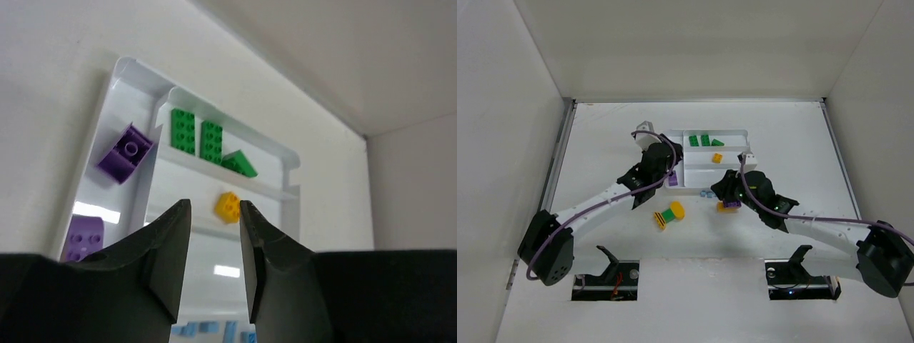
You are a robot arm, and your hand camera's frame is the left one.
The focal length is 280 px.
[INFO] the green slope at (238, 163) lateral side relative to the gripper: right
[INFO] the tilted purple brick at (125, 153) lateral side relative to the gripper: left
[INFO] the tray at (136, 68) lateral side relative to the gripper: left
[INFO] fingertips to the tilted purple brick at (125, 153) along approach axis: 4.4 inches
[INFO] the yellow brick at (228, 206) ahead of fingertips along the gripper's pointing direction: 4.8 inches
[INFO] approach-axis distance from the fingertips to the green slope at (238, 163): 6.9 inches
